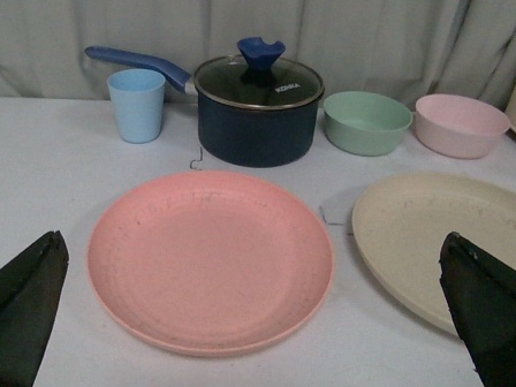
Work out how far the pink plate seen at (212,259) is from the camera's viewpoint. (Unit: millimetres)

442 mm

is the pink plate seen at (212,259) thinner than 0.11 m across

no

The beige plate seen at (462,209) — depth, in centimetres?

51.1 cm

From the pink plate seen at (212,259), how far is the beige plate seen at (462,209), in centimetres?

29.2 cm

